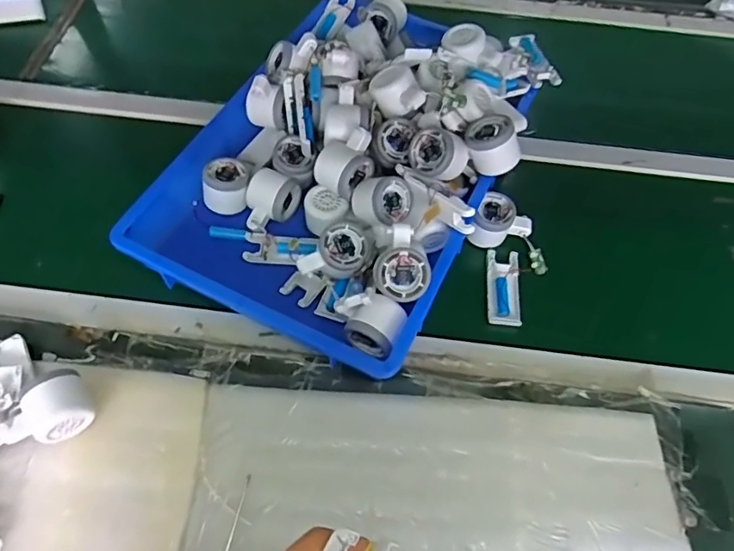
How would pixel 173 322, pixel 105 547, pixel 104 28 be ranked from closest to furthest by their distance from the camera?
pixel 105 547, pixel 173 322, pixel 104 28

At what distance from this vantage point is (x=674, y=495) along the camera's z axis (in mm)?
553

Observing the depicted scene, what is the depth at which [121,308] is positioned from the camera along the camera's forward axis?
638mm

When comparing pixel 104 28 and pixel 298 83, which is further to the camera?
pixel 104 28

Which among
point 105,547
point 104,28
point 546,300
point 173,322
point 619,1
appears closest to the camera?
point 105,547

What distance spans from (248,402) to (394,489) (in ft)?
0.60

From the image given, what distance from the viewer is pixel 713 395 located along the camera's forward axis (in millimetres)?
606

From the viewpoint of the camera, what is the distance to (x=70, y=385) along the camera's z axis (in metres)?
0.54

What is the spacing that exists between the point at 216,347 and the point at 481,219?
35.7 centimetres

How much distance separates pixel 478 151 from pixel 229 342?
378 millimetres

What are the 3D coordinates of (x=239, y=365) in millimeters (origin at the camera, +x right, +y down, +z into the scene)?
(-145, 103, 613)

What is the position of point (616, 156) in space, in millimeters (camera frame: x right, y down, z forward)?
(371, -178, 799)

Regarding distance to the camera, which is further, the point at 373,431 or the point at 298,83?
the point at 298,83

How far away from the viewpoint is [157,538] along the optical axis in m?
0.52

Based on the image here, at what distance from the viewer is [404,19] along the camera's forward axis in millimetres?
817

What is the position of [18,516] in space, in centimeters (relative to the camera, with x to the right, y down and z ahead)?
(-33.9, 23.5, 52.2)

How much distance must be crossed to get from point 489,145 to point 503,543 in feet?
1.43

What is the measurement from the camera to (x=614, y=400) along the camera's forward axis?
603 millimetres

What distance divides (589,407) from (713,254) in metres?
0.30

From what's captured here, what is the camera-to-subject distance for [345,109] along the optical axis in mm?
672

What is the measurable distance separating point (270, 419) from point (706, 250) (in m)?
0.61

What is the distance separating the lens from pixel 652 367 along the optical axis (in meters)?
0.63
